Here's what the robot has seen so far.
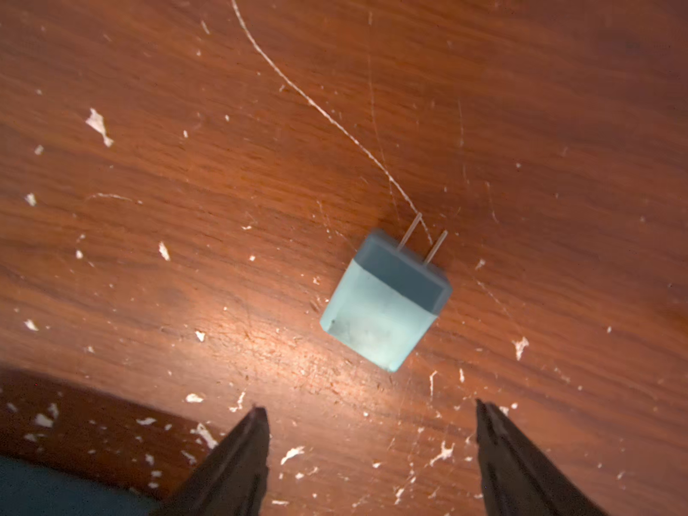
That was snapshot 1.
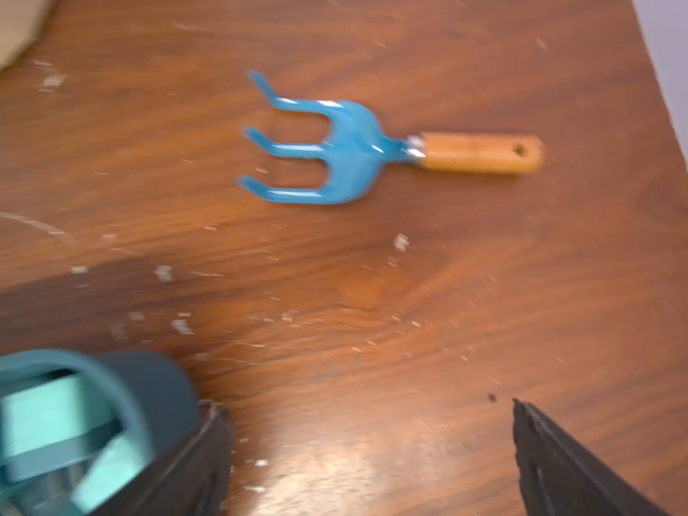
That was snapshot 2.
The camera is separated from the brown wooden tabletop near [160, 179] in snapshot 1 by 14.7 centimetres.
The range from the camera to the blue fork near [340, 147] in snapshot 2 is 21.2 centimetres.
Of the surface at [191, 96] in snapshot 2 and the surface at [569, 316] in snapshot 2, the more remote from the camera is the surface at [191, 96] in snapshot 2.
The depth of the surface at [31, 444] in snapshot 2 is 18.2 centimetres.
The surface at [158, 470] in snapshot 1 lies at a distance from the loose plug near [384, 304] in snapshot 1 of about 17.6 centimetres.
